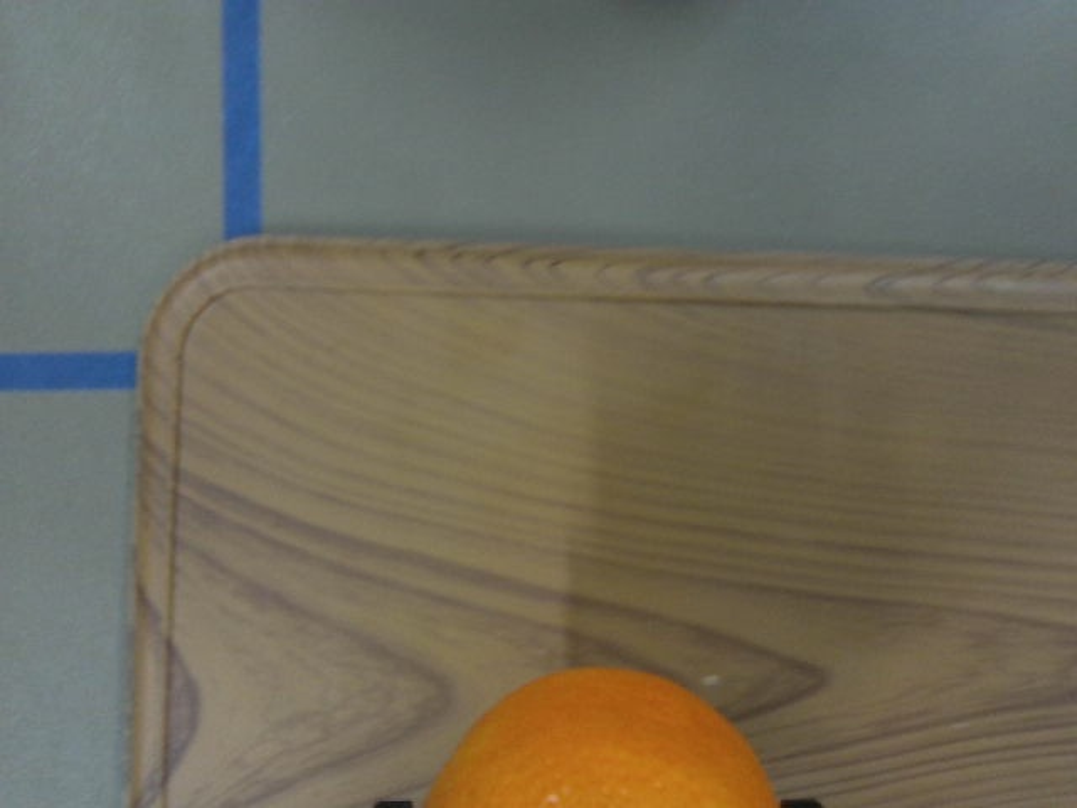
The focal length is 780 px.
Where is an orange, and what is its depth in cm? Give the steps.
Pixel: (584, 736)
Edge pixels: (463, 738), (744, 738)
Span in the image = 744 - 463 = 281 px
Actual span ≈ 5.8 cm
Depth = focal length * actual span / span in the image = 780 * 5.8 / 281 = 16.1 cm
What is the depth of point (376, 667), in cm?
19.9
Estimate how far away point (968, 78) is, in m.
0.21
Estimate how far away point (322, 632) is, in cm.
19.9
